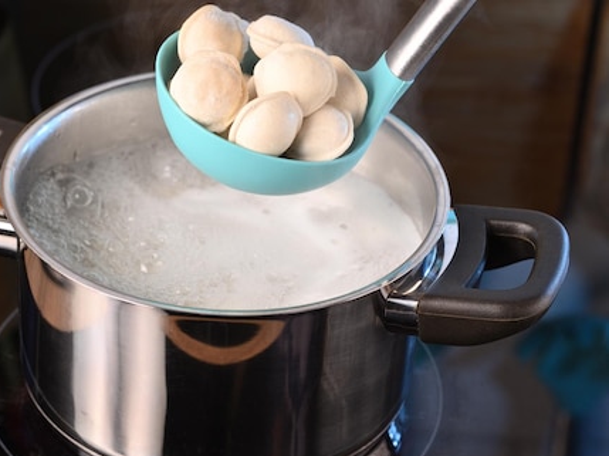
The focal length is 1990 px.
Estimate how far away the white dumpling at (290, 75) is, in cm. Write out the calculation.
Opposite edges: (253, 77), (337, 77)
True span ≈ 3.5 cm
Apparent span = 337 - 253 = 84 px
Distance from the camera = focal length * true span / apparent span = 1990 * 3.5 / 84 = 82.9 cm
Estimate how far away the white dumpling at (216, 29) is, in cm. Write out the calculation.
Opposite edges: (177, 37), (246, 37)
True span ≈ 3.0 cm
Apparent span = 246 - 177 = 69 px
Distance from the camera = focal length * true span / apparent span = 1990 * 3.0 / 69 = 86.5 cm
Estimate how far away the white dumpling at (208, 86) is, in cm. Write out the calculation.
Opposite edges: (180, 65), (241, 108)
True span ≈ 3.2 cm
Apparent span = sqrt((241 - 180)^2 + (108 - 65)^2) = 75 px
Distance from the camera = focal length * true span / apparent span = 1990 * 3.2 / 75 = 84.9 cm
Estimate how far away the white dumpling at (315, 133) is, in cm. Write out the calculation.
Opposite edges: (294, 139), (353, 139)
True span ≈ 2.5 cm
Apparent span = 353 - 294 = 59 px
Distance from the camera = focal length * true span / apparent span = 1990 * 2.5 / 59 = 84.3 cm
